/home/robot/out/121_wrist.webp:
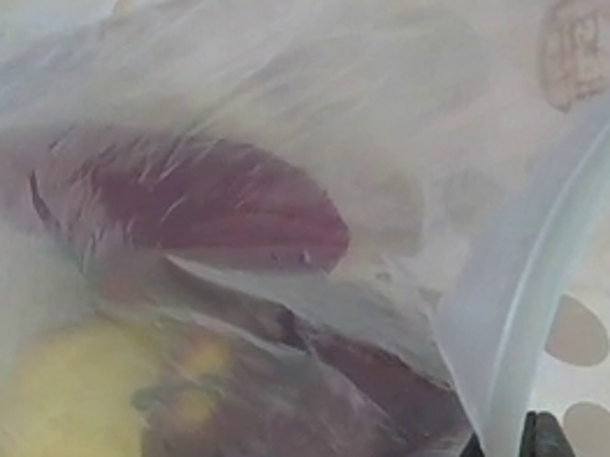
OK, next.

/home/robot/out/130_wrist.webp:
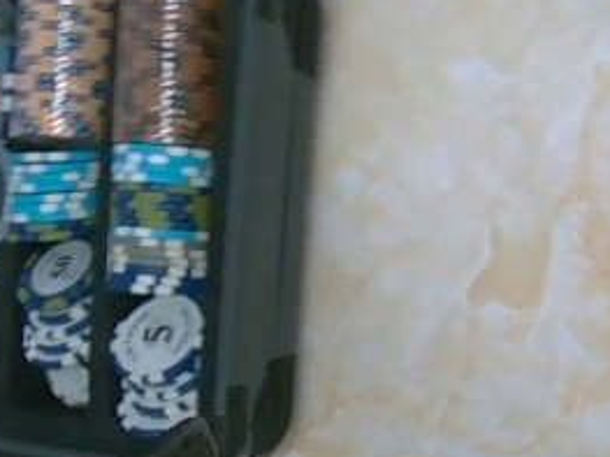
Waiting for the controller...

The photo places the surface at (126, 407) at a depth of 40.0 cm.
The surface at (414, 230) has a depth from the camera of 39.5 cm.
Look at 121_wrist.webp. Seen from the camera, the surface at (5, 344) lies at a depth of 34.6 cm.
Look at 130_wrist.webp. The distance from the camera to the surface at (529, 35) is 37.4 cm.
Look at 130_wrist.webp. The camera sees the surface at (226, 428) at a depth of 37.3 cm.
